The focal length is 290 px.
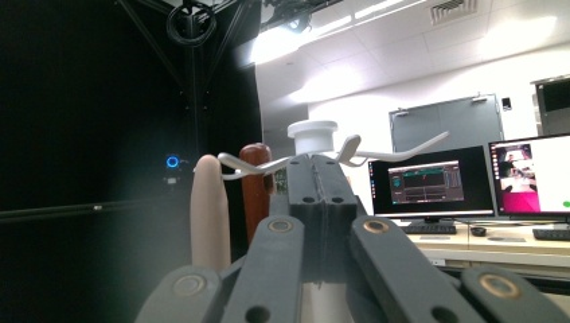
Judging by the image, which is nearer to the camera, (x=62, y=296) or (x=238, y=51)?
(x=62, y=296)

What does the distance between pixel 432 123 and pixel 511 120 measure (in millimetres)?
907

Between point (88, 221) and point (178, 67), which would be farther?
point (178, 67)

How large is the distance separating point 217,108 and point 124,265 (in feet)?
2.864

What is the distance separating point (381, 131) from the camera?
15.027 feet

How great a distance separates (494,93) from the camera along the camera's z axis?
376.4 centimetres

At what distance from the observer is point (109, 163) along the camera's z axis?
128.6 cm

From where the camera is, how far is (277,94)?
15.924 feet

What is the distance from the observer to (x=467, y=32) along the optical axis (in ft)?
10.466

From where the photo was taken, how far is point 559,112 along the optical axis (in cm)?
343.3

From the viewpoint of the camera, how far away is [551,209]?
1.242 meters

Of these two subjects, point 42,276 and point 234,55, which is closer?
point 42,276

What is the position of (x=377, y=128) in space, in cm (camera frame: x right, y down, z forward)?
(147.1, -50.5, 462.1)

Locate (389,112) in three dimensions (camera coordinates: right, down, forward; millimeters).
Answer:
(1630, -745, 4526)

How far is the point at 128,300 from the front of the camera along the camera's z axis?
1302 millimetres

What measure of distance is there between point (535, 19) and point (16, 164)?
14.070 ft

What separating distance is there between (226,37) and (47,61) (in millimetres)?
746
